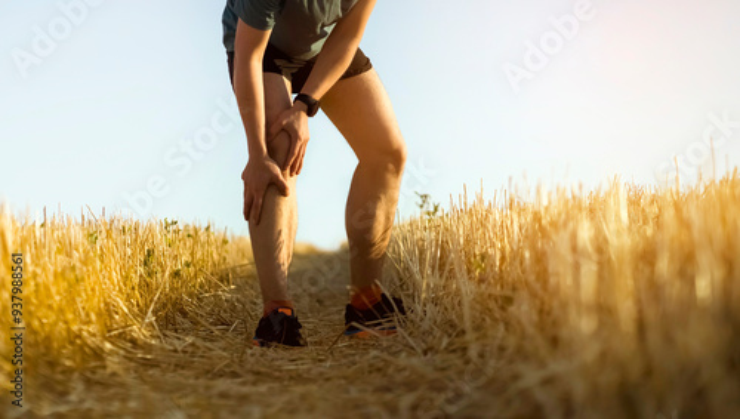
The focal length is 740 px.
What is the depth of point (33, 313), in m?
1.656
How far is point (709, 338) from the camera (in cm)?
123.8
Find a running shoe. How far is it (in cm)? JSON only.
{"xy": [373, 319], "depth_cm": 210.1}
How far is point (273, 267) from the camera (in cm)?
192.8
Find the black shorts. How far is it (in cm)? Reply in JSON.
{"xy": [299, 68], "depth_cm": 210.2}
